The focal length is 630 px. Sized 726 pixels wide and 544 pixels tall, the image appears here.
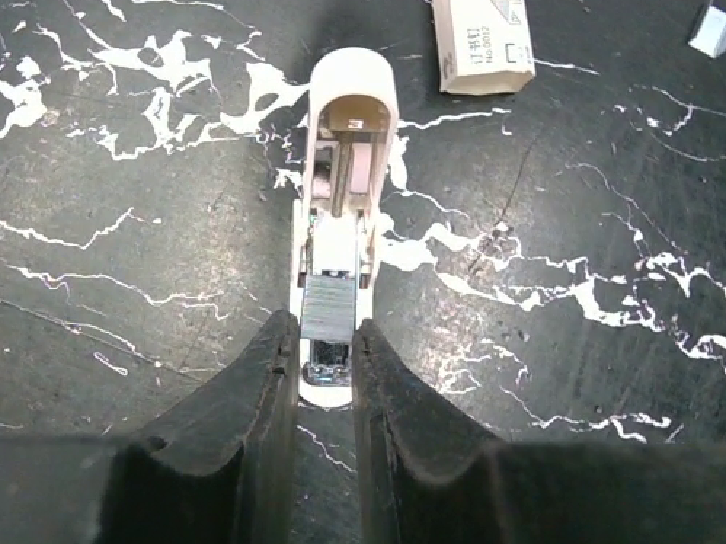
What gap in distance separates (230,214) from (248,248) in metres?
0.013

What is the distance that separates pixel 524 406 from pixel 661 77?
136 millimetres

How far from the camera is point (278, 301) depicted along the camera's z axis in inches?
8.37

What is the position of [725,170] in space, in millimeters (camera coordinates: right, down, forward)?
(137, -39, 242)

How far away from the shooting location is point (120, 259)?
20.6cm

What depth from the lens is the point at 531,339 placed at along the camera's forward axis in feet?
0.735

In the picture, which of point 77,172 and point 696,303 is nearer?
point 77,172

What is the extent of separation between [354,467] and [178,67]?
15.0 cm

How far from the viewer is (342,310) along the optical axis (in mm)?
146

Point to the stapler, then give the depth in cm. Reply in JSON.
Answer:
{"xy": [346, 188], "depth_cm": 15.6}

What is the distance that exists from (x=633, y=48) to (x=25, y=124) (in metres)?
0.224

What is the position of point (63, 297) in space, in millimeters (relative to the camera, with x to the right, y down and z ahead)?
(-99, 8, 202)

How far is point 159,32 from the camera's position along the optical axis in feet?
0.709

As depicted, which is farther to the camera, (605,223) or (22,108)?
(605,223)

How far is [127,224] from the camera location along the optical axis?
208 mm

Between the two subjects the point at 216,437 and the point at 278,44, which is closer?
the point at 216,437

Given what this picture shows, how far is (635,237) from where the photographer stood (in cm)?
23.4

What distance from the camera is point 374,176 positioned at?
0.156 metres
